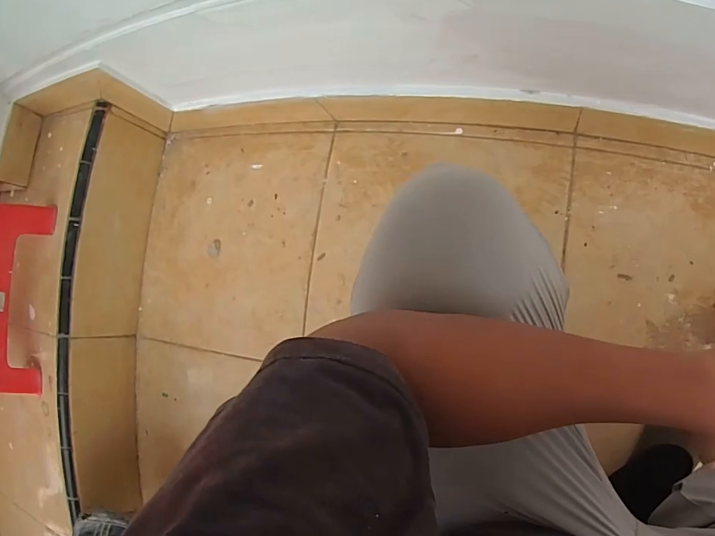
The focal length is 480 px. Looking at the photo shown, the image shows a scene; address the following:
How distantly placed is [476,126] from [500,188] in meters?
0.441

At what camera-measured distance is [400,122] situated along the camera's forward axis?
2.550 ft

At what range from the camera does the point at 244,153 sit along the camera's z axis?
876 millimetres

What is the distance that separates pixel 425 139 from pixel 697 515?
678 millimetres

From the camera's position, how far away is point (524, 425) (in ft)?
0.869

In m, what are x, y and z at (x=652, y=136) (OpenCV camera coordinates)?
(0.451, -0.225, 0.633)

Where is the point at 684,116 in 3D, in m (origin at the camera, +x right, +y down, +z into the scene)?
(0.430, -0.227, 0.520)

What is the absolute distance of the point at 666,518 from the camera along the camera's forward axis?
0.408 m

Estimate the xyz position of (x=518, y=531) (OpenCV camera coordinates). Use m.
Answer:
(0.109, 0.194, 0.297)

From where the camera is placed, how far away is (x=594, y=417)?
26.1 centimetres

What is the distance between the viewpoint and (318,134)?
32.32 inches

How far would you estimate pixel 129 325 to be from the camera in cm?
91.4

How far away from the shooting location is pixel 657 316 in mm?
603

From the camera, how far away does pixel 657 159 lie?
630 mm
